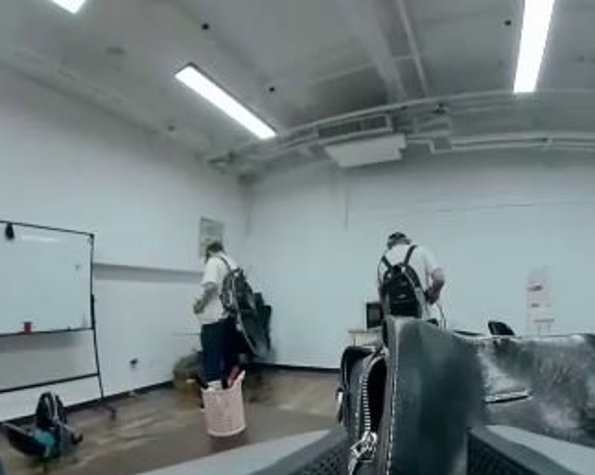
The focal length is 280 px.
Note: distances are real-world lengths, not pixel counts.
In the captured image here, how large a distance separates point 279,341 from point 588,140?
16.122 ft

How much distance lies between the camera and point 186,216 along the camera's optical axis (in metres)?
4.132

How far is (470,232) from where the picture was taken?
3.000 metres

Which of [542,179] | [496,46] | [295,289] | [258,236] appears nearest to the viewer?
[496,46]

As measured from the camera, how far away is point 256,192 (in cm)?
509.3

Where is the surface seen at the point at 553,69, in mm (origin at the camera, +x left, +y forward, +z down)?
(-2747, 2235, -2272)

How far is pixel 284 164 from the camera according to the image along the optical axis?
16.033 ft

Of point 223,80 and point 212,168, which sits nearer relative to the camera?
point 223,80

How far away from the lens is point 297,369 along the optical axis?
12.907 feet

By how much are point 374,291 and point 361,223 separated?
98.7 cm

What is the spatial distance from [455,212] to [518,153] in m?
1.214

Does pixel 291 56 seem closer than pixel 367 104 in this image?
Yes

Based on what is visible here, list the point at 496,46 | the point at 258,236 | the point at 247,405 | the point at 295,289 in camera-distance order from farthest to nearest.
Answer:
the point at 258,236 > the point at 295,289 > the point at 496,46 > the point at 247,405

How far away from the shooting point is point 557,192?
2477 millimetres

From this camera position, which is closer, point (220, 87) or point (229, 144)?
point (220, 87)

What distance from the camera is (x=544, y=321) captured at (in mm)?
2200

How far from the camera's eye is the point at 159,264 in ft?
12.007

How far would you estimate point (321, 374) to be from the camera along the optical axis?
359.1 cm

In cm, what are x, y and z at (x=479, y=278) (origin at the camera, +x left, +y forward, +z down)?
(-213.1, 279.0, 44.3)

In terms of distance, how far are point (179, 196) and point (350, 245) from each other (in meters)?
2.451

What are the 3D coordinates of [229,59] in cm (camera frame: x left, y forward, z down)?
(81.6, 296.3, -186.3)

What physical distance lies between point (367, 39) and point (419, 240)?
2.350 meters

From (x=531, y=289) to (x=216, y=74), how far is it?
14.301ft
